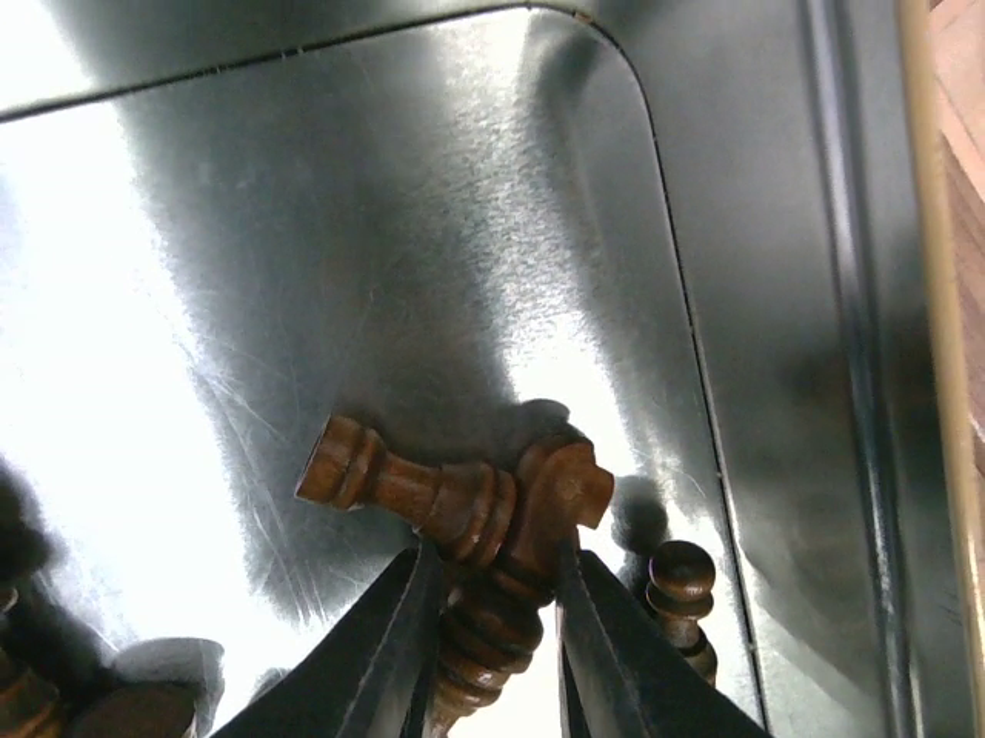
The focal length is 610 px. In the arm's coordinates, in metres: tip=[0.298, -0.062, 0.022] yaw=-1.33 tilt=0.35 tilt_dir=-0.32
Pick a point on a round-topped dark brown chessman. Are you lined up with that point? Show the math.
Round-topped dark brown chessman: pixel (456, 503)
Going straight down, the gripper lands at: (499, 581)
Error right in the image ≈ -0.007 m
Error up in the image ≈ 0.013 m
Image right, in the arm's axes = (cos(yaw), sin(yaw)) = (cos(-1.33), sin(-1.33)) = (0.238, -0.971)
Image up, in the arm's axes = (-sin(yaw), cos(yaw)) = (0.971, 0.238)
Move = error right × image right + error up × image up = -0.007 × (0.238, -0.971) + 0.013 × (0.971, 0.238) = (0.011, 0.010) m
Goal = tip + move = (0.298, -0.062) + (0.011, 0.010) = (0.309, -0.052) m
Length of the move = √(0.011² + 0.010²) = 0.015 m
Lined up (within 0.02 m)? 0.015 < 0.02, so yes
